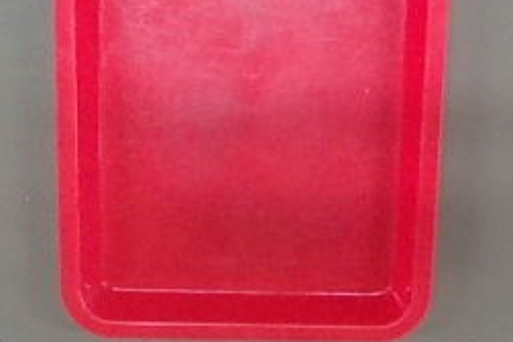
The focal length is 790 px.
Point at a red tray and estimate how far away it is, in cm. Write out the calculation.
Position in the image: (251, 13)
Edges: (58, 98), (441, 105)
Span in the image = √((441 − 58)² + (105 − 98)²) = 383 px
Real span ≈ 26.2 cm
Distance from the camera = focal length × real span / span in the image = 790 × 26.2 / 383 = 54.0 cm
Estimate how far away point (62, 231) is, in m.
0.552
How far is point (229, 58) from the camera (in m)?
0.564
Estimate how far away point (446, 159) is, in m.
0.578
